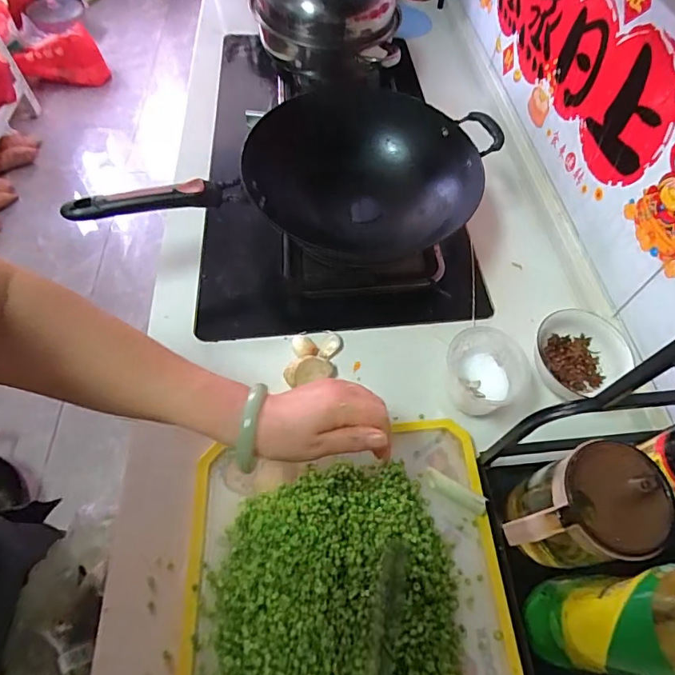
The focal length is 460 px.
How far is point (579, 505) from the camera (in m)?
0.375
